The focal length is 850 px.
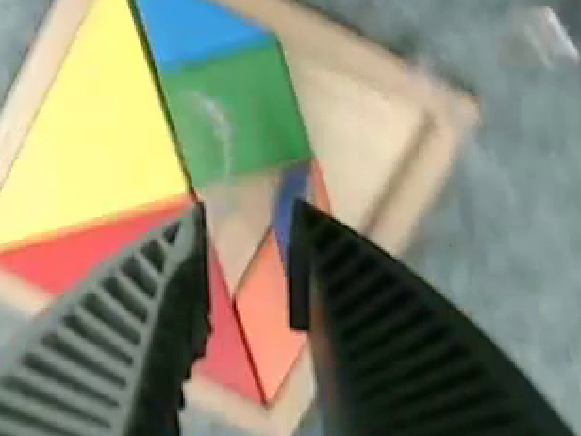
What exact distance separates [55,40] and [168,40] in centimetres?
3.2

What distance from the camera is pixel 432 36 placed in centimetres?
22.8

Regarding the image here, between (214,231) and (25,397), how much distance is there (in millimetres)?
155

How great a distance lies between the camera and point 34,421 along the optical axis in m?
0.090

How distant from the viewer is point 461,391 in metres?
0.095

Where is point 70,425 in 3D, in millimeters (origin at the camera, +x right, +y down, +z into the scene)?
(-22, 21, 90)

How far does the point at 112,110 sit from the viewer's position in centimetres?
23.8

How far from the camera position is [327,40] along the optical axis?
0.229 m

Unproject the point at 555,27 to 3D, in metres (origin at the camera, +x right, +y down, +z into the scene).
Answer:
(0.071, -0.051, 0.224)

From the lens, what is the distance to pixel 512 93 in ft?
0.756

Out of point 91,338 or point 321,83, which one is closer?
point 91,338

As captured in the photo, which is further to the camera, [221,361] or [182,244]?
[221,361]

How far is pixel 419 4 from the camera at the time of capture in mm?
226

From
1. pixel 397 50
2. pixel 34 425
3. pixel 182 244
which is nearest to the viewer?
pixel 34 425

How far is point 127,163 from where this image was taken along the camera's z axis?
243mm

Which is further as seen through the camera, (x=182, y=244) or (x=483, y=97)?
(x=483, y=97)

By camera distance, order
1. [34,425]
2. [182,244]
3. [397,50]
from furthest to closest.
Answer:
[397,50]
[182,244]
[34,425]

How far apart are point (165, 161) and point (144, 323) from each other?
0.140 m

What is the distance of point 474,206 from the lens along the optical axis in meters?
0.241

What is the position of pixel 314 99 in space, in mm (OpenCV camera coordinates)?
(7, -33, 236)

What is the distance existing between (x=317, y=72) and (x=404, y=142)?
31mm

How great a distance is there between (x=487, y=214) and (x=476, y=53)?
0.149 ft

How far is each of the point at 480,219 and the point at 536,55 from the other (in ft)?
0.159
